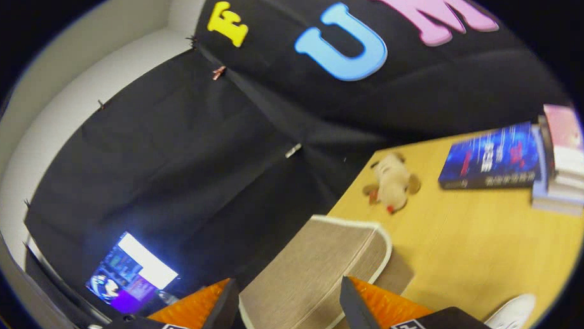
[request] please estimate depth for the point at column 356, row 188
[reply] 80.1 centimeters.
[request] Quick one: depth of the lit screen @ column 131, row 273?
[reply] 60.4 centimeters.
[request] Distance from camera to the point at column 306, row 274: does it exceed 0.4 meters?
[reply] No.
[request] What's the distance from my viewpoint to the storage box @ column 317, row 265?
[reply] 28.7 centimeters.
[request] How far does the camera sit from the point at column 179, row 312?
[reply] 7.2 centimeters.
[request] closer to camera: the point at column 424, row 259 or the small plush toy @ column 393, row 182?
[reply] The point at column 424, row 259.
